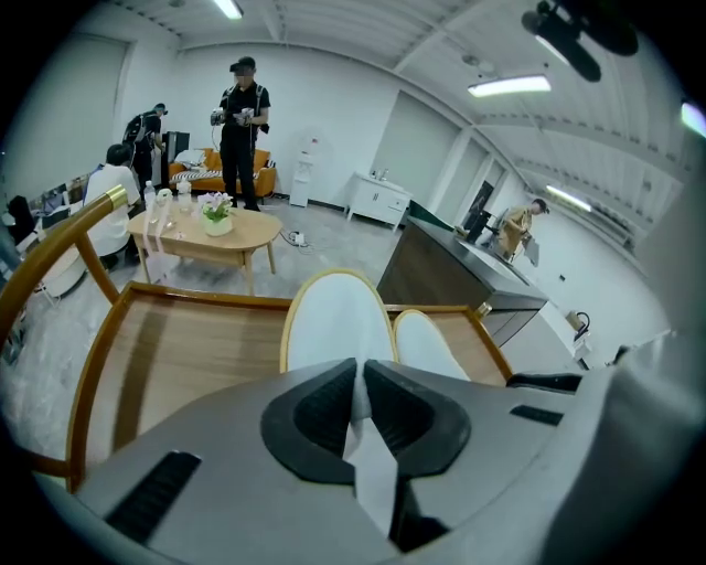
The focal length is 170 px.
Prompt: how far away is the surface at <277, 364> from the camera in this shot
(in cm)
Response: 16.6

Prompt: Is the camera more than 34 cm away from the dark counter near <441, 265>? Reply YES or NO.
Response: YES

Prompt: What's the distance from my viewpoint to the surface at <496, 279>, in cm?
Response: 39.7

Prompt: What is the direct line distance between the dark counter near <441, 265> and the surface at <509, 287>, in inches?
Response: 8.6

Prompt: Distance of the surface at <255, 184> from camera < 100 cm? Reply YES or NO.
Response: NO

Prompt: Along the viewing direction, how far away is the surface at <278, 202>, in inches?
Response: 97.1

